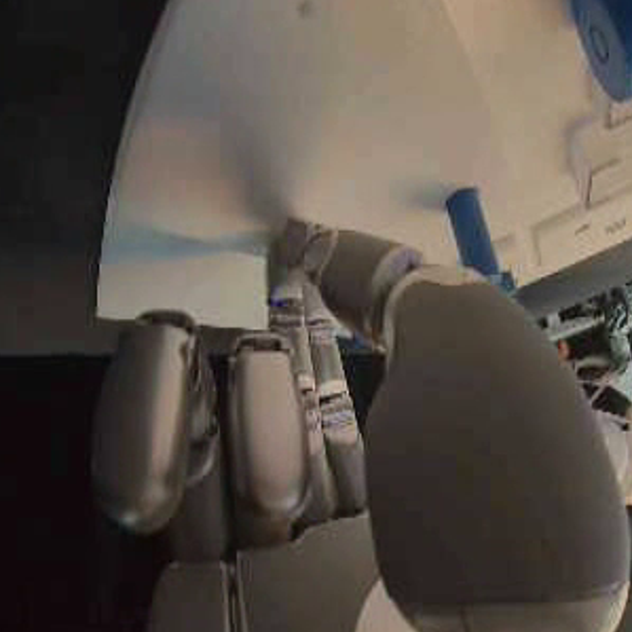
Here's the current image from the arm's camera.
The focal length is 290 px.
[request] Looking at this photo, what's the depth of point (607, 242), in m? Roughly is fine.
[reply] 0.20 m
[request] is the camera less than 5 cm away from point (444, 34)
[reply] no
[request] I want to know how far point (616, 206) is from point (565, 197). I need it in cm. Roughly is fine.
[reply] 6 cm
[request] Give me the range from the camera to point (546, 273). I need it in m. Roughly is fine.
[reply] 0.27 m
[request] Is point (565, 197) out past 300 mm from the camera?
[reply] no
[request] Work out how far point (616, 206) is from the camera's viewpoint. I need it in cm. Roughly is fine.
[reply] 13 cm
